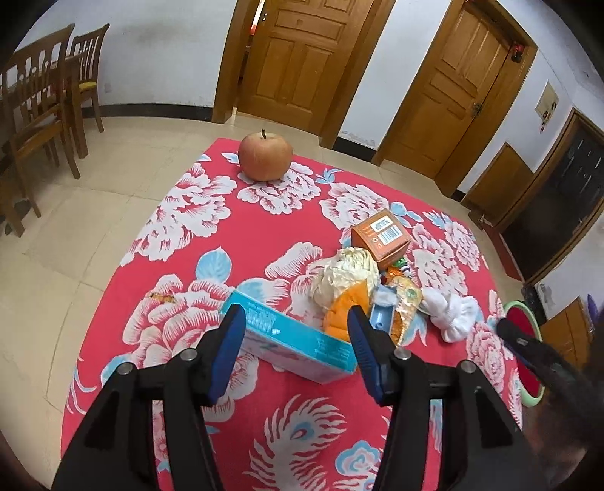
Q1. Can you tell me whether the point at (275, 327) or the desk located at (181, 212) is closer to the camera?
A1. The point at (275, 327).

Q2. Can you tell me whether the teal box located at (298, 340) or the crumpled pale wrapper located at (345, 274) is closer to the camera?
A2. The teal box.

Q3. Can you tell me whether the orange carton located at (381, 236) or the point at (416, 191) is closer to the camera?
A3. The orange carton located at (381, 236).

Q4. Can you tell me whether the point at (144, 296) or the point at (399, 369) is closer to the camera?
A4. The point at (399, 369).

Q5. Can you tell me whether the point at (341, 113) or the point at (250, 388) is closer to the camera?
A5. The point at (250, 388).

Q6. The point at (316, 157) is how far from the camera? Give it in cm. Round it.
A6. 155cm.

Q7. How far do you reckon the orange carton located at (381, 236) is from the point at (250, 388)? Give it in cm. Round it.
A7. 17cm.

